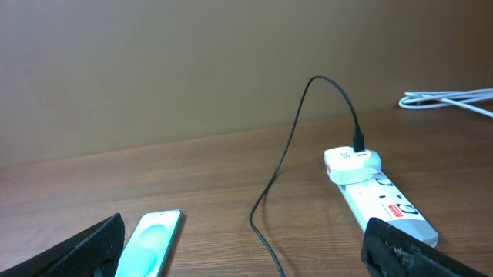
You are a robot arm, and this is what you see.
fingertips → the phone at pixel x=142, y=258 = 289 millimetres.
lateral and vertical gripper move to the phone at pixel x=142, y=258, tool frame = 132 millimetres to the left; 204 millimetres down.
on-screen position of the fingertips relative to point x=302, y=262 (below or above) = Above.
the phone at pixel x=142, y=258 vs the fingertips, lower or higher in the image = Lower.
